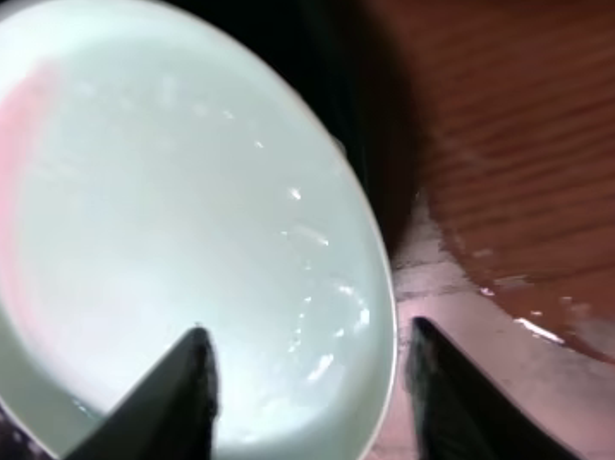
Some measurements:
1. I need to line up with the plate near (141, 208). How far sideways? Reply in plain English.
To be in line with the plate near (141, 208), the fingertips should slide 2.1 inches left.
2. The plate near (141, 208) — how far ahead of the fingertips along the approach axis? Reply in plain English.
Looking down the gripper's axis, the fingertips are behind the plate near (141, 208) by 3.9 inches.
